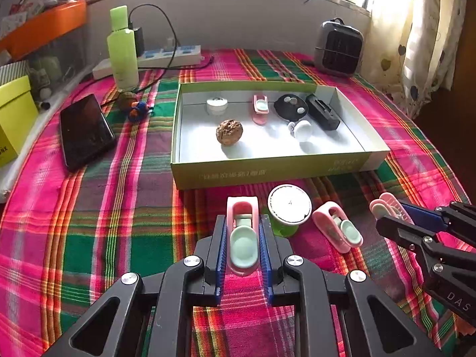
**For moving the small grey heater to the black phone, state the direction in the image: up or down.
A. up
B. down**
B

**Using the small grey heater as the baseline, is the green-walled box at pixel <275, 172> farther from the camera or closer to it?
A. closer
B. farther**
A

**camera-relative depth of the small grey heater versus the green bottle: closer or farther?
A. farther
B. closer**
A

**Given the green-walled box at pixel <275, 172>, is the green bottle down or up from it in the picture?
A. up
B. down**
A

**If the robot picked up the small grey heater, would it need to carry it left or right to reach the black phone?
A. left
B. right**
A

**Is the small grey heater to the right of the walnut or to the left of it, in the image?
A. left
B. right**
B

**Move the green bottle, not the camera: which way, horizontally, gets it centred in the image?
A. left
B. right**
B

